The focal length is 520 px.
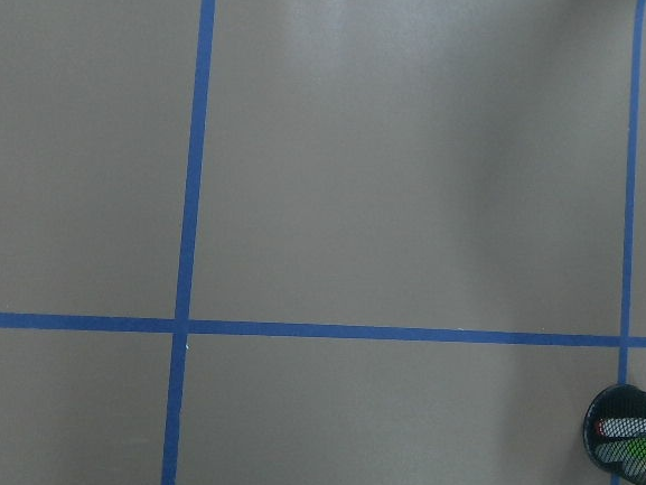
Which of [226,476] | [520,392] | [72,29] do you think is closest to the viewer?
[72,29]

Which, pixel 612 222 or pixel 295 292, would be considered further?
pixel 612 222

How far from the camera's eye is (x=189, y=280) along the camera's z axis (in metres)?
0.380

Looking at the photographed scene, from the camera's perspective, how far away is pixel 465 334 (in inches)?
17.34

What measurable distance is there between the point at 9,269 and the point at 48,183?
2.49 inches

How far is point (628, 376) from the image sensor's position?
48.8 cm

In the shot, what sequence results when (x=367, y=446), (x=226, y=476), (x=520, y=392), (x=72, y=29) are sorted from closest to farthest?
1. (x=72, y=29)
2. (x=226, y=476)
3. (x=367, y=446)
4. (x=520, y=392)

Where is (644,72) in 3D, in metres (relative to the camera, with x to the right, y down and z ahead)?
(0.306, -0.162, 0.493)

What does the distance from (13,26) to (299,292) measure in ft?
0.890

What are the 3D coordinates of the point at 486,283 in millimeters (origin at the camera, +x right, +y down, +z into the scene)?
(140, 36, 446)

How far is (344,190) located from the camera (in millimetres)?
412

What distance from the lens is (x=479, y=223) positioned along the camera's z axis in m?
0.445

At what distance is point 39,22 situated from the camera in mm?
352

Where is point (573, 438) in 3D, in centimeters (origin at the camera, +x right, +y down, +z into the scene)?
(22.7, 17.7, 47.1)

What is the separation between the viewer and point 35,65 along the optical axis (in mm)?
351

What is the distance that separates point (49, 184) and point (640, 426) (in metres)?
0.501

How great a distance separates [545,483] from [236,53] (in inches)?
17.65

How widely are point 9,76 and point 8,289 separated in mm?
143

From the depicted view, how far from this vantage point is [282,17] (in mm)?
398

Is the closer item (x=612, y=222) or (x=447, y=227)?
(x=447, y=227)

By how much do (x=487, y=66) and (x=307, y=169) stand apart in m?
0.186

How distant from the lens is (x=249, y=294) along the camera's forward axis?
0.391 meters

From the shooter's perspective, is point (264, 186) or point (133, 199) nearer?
point (133, 199)
